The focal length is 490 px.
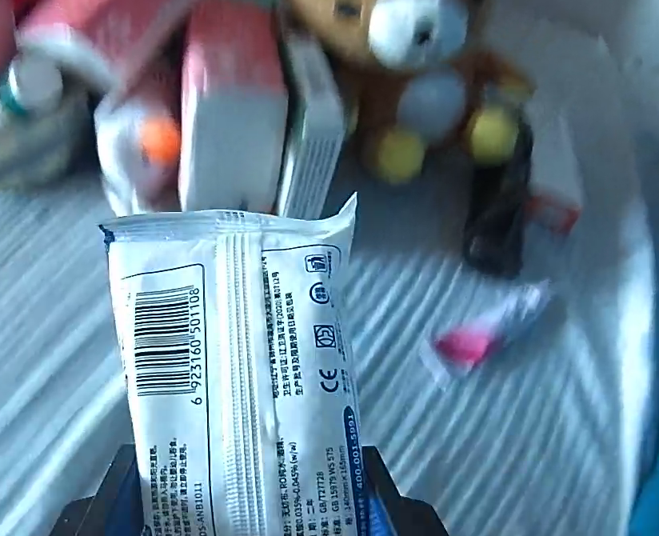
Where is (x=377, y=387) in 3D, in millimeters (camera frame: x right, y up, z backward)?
(23, -55, -224)

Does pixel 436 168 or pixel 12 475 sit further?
pixel 436 168

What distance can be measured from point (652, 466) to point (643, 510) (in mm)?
26

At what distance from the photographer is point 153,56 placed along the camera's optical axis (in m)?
0.25

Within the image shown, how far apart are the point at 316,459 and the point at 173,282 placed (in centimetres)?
5.4

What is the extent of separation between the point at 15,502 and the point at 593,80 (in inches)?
24.29

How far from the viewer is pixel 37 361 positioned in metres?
0.21

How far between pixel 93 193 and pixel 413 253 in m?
0.20

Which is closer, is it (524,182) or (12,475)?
(12,475)

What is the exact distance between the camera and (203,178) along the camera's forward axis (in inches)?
9.10

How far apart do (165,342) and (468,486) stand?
6.20 inches

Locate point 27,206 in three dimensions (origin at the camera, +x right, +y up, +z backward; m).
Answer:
(-0.187, 0.044, -0.269)

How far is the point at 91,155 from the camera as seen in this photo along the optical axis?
0.29 meters

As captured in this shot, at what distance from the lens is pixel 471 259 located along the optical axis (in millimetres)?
266

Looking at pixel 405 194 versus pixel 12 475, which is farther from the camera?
pixel 405 194

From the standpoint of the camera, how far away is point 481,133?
0.27 metres

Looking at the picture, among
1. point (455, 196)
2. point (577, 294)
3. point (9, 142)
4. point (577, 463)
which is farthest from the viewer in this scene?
point (455, 196)

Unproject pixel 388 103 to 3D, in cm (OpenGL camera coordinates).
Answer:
(3.5, 9.3, -26.9)

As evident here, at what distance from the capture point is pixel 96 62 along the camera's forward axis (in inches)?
8.51

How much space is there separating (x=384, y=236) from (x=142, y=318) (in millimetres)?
187

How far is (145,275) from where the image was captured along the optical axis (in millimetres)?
116

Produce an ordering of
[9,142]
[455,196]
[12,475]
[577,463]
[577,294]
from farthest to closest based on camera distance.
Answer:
[455,196], [577,294], [9,142], [577,463], [12,475]

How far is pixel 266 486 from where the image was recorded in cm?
9.7
